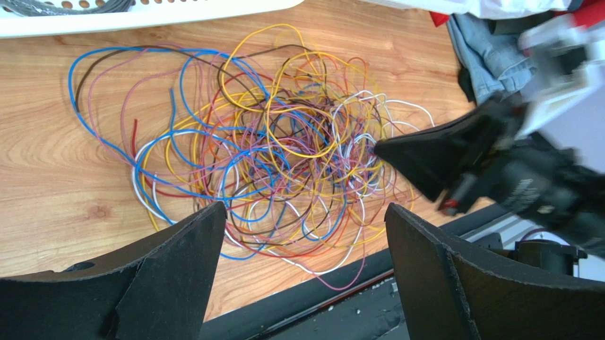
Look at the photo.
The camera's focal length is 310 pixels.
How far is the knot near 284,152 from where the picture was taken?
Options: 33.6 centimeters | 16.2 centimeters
33.6 centimeters
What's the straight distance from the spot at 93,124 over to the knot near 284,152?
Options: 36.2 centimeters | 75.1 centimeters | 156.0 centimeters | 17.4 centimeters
17.4 centimeters
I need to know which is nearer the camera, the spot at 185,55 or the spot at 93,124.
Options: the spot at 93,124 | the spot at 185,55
the spot at 93,124
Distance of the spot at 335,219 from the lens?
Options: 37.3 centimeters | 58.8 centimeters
37.3 centimeters
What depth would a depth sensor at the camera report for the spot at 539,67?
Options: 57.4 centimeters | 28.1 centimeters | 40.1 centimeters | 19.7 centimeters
19.7 centimeters
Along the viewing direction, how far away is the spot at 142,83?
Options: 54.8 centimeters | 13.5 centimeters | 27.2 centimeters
27.2 centimeters
